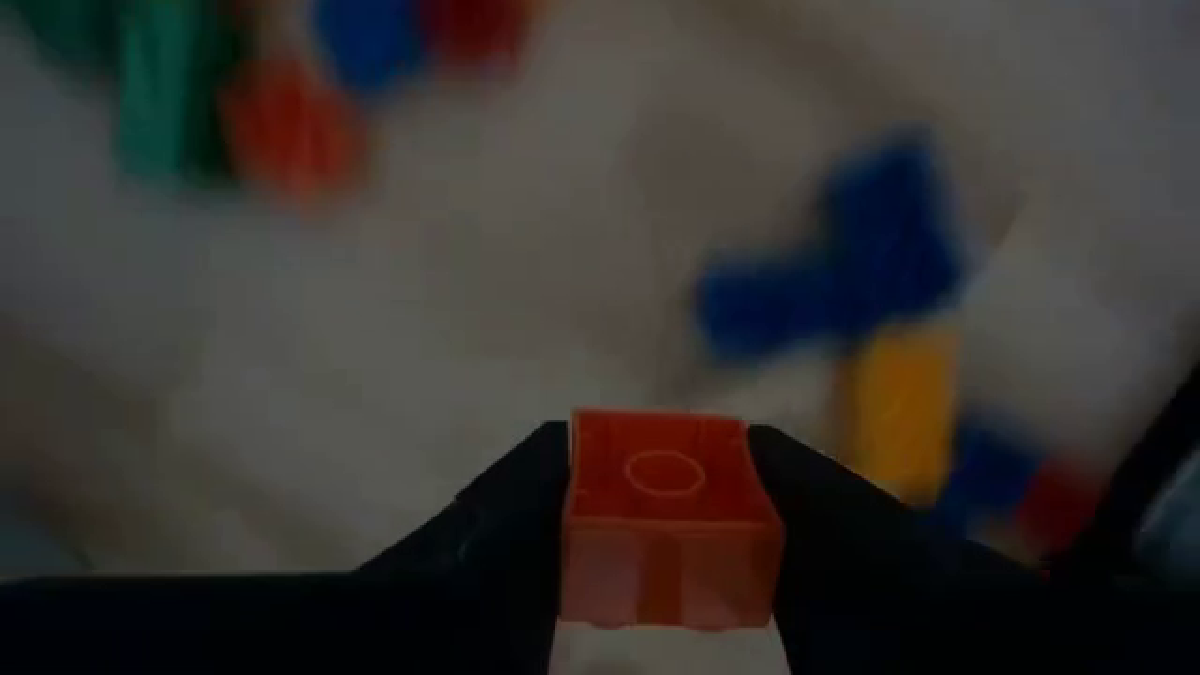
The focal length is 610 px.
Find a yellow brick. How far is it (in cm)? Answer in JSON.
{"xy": [902, 372], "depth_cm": 24.0}
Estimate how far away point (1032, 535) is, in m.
0.268
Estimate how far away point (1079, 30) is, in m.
0.246
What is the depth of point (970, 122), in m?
0.247
